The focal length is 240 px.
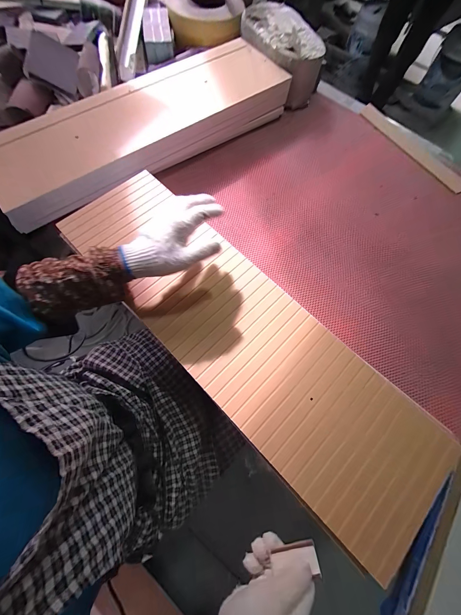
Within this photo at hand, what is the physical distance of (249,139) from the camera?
0.68 m

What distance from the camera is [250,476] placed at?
0.97 meters

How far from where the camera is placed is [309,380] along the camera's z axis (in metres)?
0.39

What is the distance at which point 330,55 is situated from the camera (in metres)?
1.76

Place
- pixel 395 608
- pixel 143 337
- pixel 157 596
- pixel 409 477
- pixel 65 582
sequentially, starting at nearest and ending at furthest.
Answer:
1. pixel 65 582
2. pixel 409 477
3. pixel 143 337
4. pixel 157 596
5. pixel 395 608

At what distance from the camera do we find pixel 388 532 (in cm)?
31.9

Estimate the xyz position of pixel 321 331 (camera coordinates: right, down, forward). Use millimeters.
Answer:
(159, 43, 418)

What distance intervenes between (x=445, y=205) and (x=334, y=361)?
545mm

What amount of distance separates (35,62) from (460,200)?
1.16 m

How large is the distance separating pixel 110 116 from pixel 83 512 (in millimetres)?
770

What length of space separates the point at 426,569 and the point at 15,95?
1.82 metres

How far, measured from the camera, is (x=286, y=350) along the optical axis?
15.96 inches

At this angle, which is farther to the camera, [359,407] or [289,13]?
[289,13]

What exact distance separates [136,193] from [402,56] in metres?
2.07

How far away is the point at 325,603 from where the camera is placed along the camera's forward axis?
42.82 inches

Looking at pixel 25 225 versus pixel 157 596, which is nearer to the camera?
pixel 25 225

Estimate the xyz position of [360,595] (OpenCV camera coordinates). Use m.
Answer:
(0.595, 1.323, 1.079)

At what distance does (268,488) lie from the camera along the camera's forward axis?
94.1 centimetres

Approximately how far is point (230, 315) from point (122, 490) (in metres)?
0.29

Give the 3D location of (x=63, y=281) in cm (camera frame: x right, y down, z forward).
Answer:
(-23.3, -3.5, 32.7)

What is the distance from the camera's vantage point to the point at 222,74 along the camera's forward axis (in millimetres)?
646

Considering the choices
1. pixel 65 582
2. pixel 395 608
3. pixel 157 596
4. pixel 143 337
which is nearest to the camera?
pixel 65 582

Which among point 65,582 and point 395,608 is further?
point 395,608
